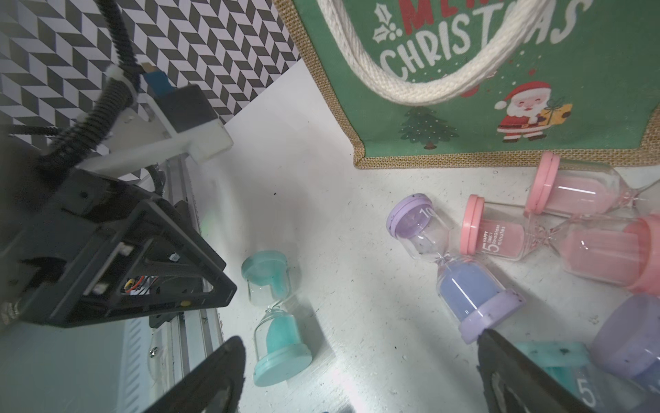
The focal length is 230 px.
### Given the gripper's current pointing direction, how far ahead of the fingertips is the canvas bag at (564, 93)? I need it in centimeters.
Around 11.1 cm to go.

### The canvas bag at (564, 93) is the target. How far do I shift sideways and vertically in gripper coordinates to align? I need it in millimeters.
It's 145 mm to the right and 88 mm up in the gripper's frame.

